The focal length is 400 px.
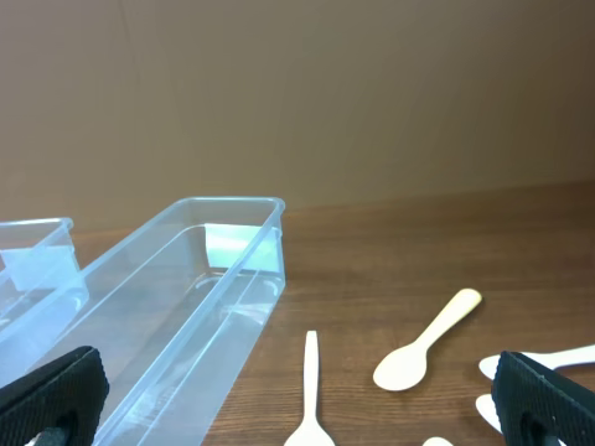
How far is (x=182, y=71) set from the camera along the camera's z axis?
1.747ft

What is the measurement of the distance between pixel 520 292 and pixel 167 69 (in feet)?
1.62

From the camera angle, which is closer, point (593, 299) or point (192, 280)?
point (593, 299)

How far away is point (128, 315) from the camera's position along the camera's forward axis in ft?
1.22

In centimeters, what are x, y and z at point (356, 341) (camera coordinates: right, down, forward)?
(5.2, 10.5, 35.6)

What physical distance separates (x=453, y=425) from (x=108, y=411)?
10.24 inches

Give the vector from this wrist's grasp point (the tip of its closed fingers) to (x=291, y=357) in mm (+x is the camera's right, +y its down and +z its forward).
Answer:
(-5, 81, 252)

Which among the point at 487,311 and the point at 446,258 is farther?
the point at 446,258

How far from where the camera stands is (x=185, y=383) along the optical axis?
0.846ft

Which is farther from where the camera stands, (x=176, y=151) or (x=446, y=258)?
(x=176, y=151)

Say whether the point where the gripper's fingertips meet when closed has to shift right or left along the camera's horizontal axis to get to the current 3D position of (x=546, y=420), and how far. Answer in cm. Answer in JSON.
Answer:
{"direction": "right", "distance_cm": 4.7}

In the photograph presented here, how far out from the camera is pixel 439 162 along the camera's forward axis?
23.49 inches

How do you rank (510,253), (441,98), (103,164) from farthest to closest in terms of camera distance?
(103,164)
(441,98)
(510,253)

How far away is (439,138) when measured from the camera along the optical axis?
1.898 feet

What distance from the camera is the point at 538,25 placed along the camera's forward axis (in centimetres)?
51.0

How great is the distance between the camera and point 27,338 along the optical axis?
281 mm

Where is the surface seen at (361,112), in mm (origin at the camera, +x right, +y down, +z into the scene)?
(89, -155, 560)

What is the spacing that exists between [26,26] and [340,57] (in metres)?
0.40

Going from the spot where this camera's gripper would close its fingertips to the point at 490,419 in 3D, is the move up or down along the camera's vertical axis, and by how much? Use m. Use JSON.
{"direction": "down", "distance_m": 0.096}

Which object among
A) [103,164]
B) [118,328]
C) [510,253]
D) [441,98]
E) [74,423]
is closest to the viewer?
[74,423]

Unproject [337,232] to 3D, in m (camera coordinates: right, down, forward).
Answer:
(0.054, 0.013, 0.545)

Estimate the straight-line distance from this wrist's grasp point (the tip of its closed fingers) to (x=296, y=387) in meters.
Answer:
0.24

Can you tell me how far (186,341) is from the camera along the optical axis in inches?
9.83

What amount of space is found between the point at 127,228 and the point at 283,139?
28.2cm

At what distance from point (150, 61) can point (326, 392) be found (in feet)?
1.51

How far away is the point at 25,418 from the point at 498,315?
14.92 inches

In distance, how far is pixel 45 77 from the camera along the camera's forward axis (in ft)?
1.75
